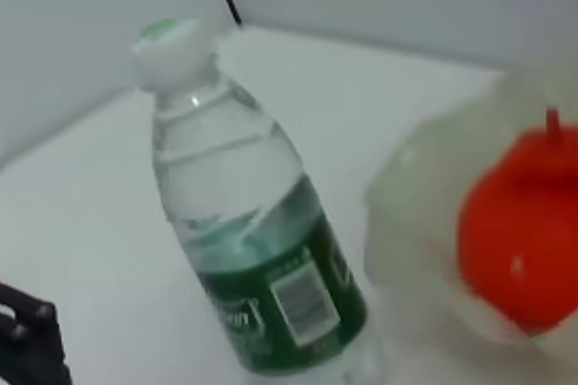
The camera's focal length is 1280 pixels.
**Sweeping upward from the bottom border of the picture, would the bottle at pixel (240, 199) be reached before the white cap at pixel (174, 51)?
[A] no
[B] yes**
B

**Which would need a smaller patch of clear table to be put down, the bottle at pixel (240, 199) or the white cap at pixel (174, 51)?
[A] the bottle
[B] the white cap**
B

